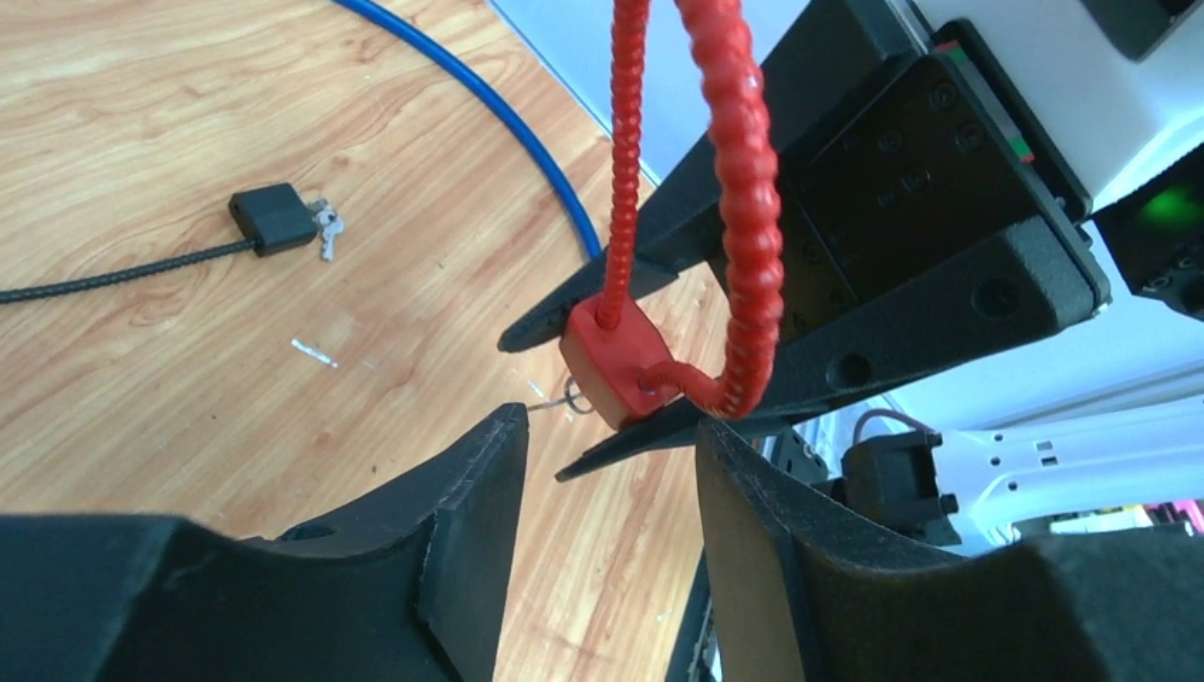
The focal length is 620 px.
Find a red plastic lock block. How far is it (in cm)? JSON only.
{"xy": [608, 354], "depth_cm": 15.4}
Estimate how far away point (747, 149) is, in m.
0.061
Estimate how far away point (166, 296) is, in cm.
29.4
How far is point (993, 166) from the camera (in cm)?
12.0
